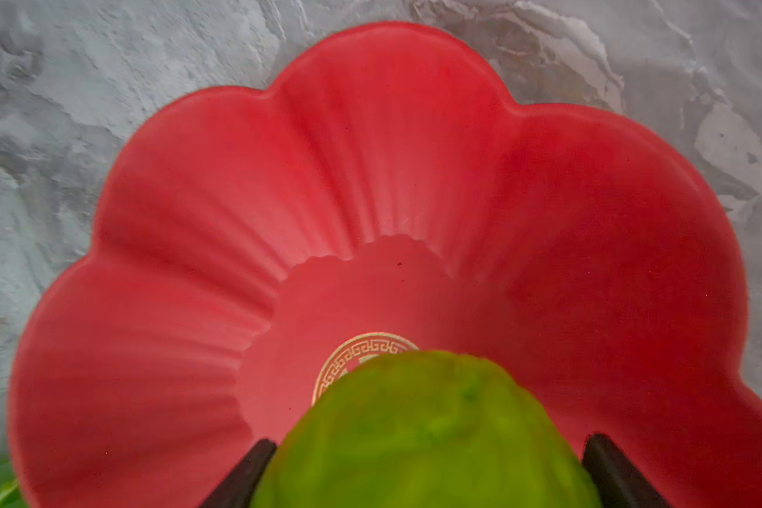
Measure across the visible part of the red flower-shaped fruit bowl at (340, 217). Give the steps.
True size ≈ 23.1 cm
Edges: (36, 309), (746, 309)
Apparent size = 746 - 36 = 710 px
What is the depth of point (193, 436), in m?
0.17
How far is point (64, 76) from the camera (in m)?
0.23
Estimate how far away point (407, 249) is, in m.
0.17
